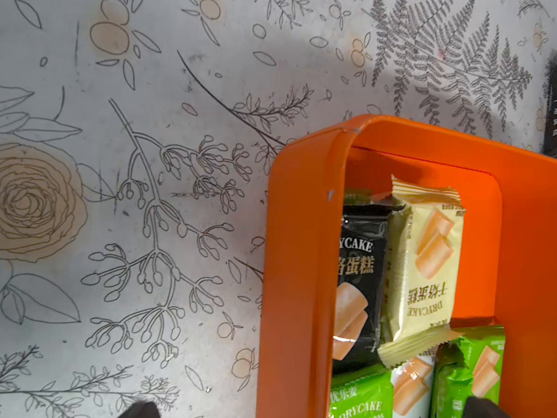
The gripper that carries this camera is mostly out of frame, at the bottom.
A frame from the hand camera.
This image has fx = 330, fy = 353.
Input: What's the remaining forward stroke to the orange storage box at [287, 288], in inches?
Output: ~1.9 in.
